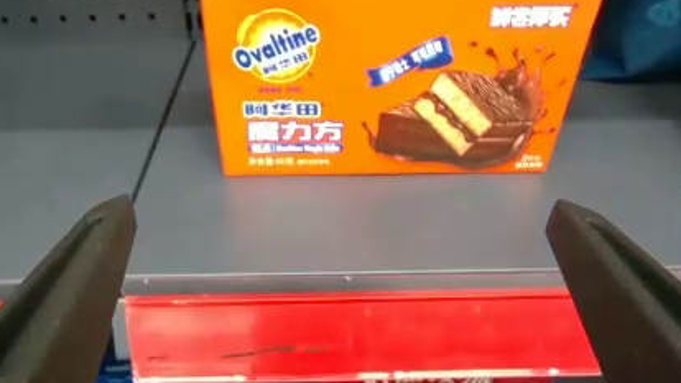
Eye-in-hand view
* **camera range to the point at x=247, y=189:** 0.29m.
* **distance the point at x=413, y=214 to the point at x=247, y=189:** 0.09m.
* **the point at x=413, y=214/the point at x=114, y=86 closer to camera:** The point at x=413, y=214.
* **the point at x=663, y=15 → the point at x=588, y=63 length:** 0.05m.
